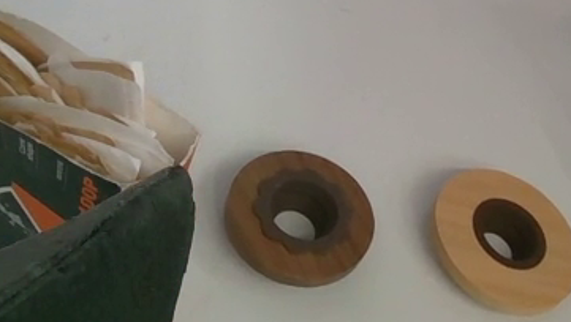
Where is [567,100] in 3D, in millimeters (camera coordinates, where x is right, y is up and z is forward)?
(285, 60, 650)

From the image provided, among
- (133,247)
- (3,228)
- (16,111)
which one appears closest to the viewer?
(133,247)

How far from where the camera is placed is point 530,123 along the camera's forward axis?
612mm

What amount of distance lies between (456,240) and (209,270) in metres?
0.17

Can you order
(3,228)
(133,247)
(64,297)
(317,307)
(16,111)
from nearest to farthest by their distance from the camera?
(64,297) < (133,247) < (16,111) < (3,228) < (317,307)

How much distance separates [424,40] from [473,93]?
75 mm

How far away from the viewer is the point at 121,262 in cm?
11.7

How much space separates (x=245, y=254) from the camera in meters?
0.44

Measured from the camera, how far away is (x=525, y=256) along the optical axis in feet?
1.63

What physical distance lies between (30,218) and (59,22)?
9.24 inches

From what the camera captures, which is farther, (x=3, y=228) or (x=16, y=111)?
(x=3, y=228)

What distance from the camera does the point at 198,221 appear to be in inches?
18.33

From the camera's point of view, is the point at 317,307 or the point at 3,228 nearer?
the point at 3,228

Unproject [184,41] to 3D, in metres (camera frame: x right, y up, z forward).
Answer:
(-0.079, 0.097, 0.560)

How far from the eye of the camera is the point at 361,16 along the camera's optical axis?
64.3cm

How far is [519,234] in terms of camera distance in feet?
1.67

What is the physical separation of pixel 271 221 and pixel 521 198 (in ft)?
0.67

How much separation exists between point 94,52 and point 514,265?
1.136 feet

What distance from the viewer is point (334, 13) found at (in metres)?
0.63

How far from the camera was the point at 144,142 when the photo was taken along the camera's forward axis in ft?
1.10

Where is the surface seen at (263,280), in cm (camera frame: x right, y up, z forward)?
(-1.2, -7.5, 45.0)

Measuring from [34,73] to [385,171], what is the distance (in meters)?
0.27

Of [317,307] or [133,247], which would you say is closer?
[133,247]
